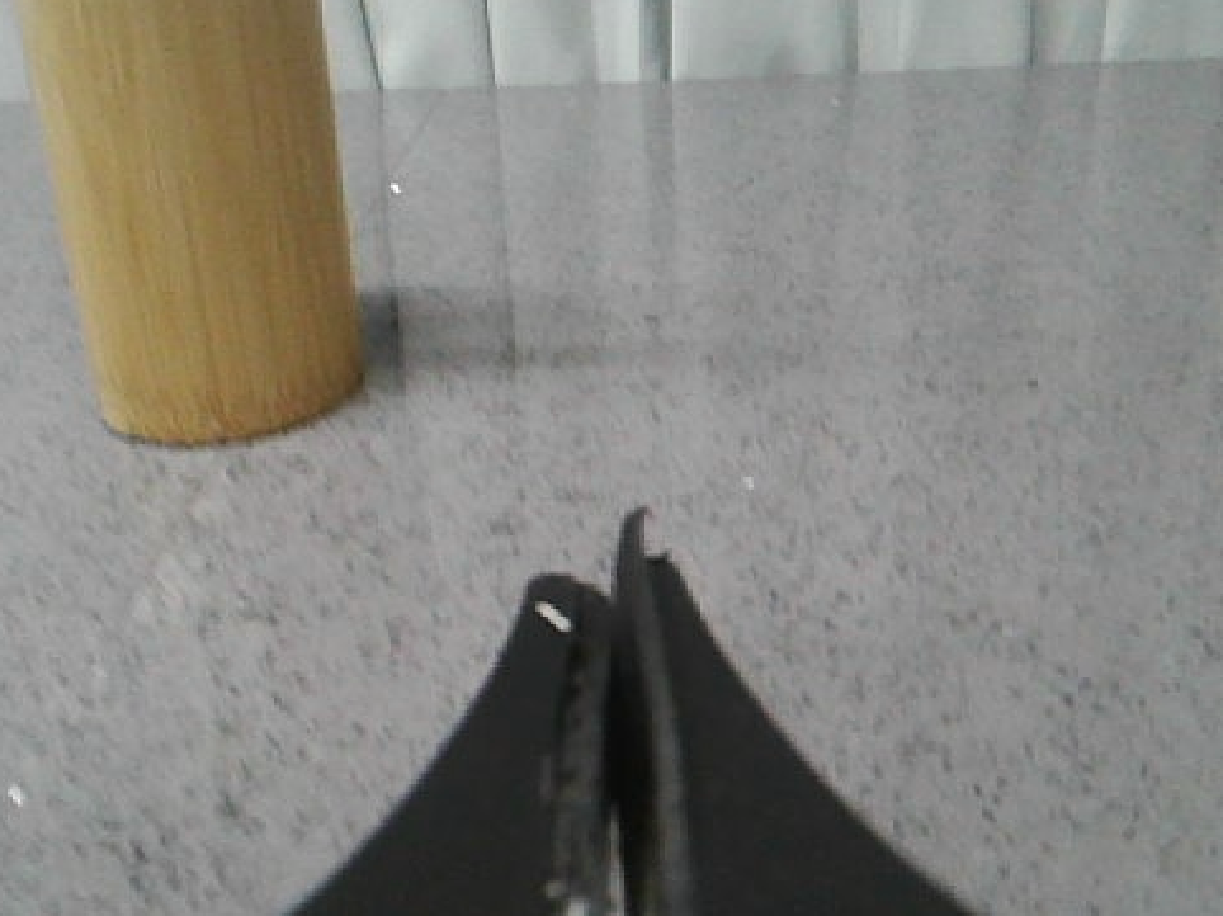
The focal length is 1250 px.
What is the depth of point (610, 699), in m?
0.094
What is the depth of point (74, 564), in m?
0.312
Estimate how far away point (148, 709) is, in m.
0.261
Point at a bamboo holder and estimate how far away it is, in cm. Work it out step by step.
Location: (176, 67)
Edges: (60, 211), (338, 166)
Apparent span = √((338 - 60)² + (211 - 166)²) = 282 px
True span ≈ 7.6 cm
Distance from the camera = focal length × true span / apparent span = 1250 × 7.6 / 282 = 33.7 cm
